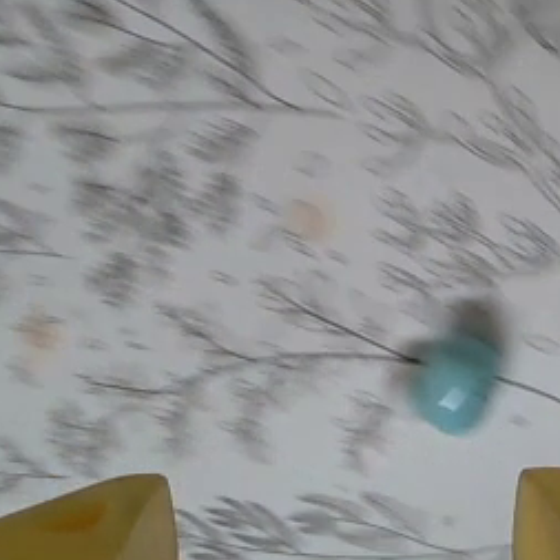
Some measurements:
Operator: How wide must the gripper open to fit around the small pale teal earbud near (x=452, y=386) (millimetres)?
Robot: 14 mm.
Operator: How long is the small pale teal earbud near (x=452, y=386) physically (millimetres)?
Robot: 20 mm.
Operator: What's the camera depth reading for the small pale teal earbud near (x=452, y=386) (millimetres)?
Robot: 176 mm.
